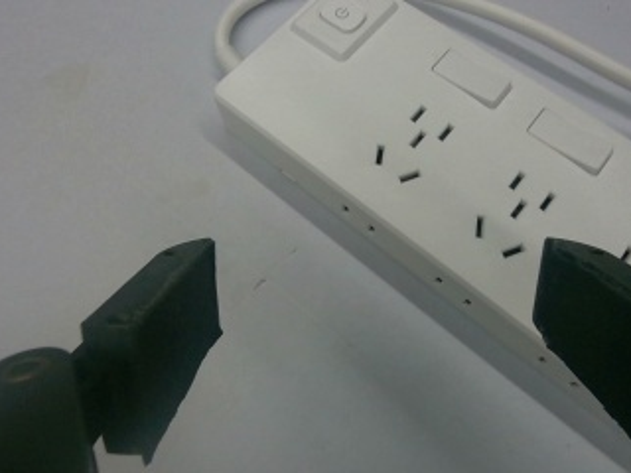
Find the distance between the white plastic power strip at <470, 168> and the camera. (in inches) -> 6.0
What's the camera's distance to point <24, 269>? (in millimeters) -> 179
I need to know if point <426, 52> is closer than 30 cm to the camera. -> Yes.
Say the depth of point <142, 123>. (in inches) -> 7.7
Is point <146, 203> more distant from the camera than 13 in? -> No.
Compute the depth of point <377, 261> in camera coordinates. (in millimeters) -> 170
